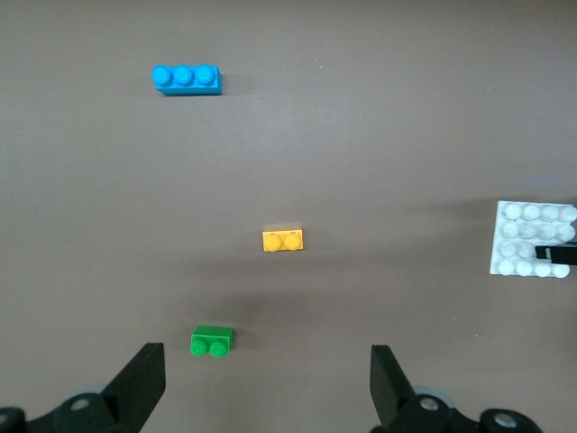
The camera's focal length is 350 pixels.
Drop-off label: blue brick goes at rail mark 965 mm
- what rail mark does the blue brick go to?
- 965 mm
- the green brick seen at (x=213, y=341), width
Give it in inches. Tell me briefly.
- 2.6 inches or so.
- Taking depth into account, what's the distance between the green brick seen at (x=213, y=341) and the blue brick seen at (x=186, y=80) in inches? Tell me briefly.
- That's roughly 15.9 inches.
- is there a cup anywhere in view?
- No, there's no cup in view.
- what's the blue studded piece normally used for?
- It's a toy brick used for building things by snapping pieces together.
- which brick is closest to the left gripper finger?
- The green brick
